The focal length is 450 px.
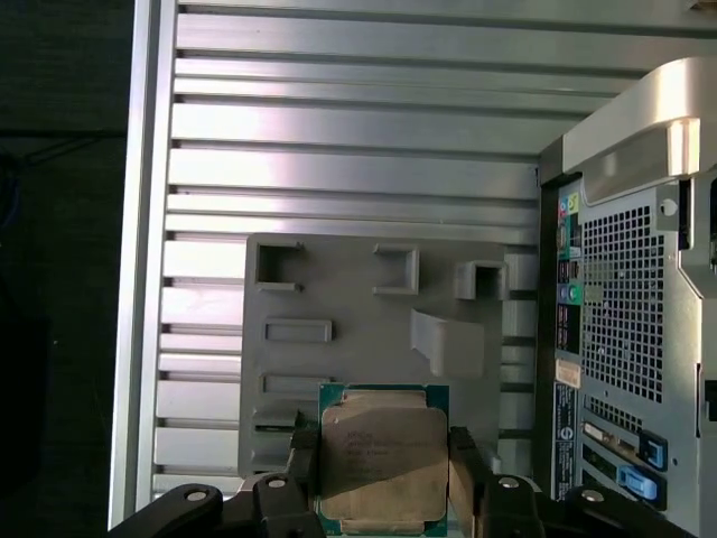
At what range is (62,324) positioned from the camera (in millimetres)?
1217

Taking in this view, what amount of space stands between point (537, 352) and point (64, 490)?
1.372 meters

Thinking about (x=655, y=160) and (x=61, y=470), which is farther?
(x=61, y=470)

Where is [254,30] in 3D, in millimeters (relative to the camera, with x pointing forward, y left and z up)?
(388, 89, 214)

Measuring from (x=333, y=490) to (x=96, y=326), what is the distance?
4.217 ft

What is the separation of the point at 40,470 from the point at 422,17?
4.748ft

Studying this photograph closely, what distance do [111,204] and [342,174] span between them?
3.559ft

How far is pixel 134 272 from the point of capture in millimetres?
380

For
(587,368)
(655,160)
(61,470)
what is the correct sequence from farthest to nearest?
(61,470), (587,368), (655,160)

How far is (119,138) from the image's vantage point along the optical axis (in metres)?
1.226

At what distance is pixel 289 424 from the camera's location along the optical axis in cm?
34.8

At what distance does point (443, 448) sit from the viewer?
149 mm

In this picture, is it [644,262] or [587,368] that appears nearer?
[644,262]

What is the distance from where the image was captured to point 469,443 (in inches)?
5.67

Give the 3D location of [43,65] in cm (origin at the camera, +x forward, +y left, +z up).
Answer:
(125.2, 89.2, 59.3)

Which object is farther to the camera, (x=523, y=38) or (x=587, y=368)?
(x=523, y=38)

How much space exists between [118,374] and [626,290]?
39.3cm

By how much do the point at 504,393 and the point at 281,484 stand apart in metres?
0.311

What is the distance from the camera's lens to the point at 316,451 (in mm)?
144

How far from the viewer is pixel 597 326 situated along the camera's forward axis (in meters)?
0.303

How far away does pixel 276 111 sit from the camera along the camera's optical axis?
38.6 cm

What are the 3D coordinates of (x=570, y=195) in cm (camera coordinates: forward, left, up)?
(34.7, -16.8, 6.1)

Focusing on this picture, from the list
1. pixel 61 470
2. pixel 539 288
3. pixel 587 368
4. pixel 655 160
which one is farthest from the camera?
pixel 61 470
